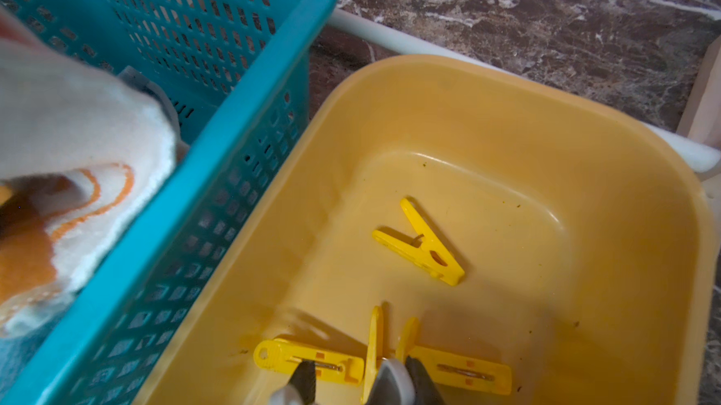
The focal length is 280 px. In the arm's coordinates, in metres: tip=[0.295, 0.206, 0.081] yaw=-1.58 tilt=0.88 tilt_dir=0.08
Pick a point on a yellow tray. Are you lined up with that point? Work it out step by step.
Yellow tray: at (562, 203)
Going straight down, the gripper lands at: (367, 363)
Offset right in the image ≈ 0.112 m
Offset up in the image ≈ 0.079 m
Image right, in the arm's axes = (cos(yaw), sin(yaw)) = (cos(-1.58), sin(-1.58)) = (-0.009, -1.000)
Image up, in the arm's axes = (-sin(yaw), cos(yaw)) = (1.000, -0.009)
Move = offset right · image right + offset up · image up = 0.112 · (-0.009, -1.000) + 0.079 · (1.000, -0.009) = (0.078, -0.113) m
New position = tip + move = (0.295, 0.206) + (0.078, -0.113) = (0.373, 0.093) m
Length of the move = √(0.078² + (-0.113)²) = 0.137 m
Lined up (within 0.02 m)? 0.137 ≥ 0.02, so no
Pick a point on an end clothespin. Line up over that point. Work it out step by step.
End clothespin: at (431, 255)
Going straight down, the gripper lands at: (367, 363)
Offset right in the image ≈ 0.037 m
Offset up in the image ≈ 0.052 m
Image right, in the arm's axes = (cos(yaw), sin(yaw)) = (cos(-1.58), sin(-1.58)) = (-0.009, -1.000)
Image up, in the arm's axes = (-sin(yaw), cos(yaw)) = (1.000, -0.009)
Move = offset right · image right + offset up · image up = 0.037 · (-0.009, -1.000) + 0.052 · (1.000, -0.009) = (0.052, -0.037) m
New position = tip + move = (0.295, 0.206) + (0.052, -0.037) = (0.347, 0.169) m
Length of the move = √(0.052² + (-0.037)²) = 0.064 m
Lined up to begin with (within 0.02 m)? 0.064 ≥ 0.02, so no
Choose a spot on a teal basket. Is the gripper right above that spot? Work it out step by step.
Teal basket: at (215, 28)
Going straight down, the gripper lands at: (367, 363)
Offset right in the image ≈ -0.091 m
Offset up in the image ≈ 0.175 m
Image right, in the arm's axes = (cos(yaw), sin(yaw)) = (cos(-1.58), sin(-1.58)) = (-0.009, -1.000)
Image up, in the arm's axes = (-sin(yaw), cos(yaw)) = (1.000, -0.009)
Move = offset right · image right + offset up · image up = -0.091 · (-0.009, -1.000) + 0.175 · (1.000, -0.009) = (0.176, 0.089) m
New position = tip + move = (0.295, 0.206) + (0.176, 0.089) = (0.471, 0.295) m
Length of the move = √(0.176² + 0.089²) = 0.197 m
Lined up (within 0.02 m)? 0.197 ≥ 0.02, so no
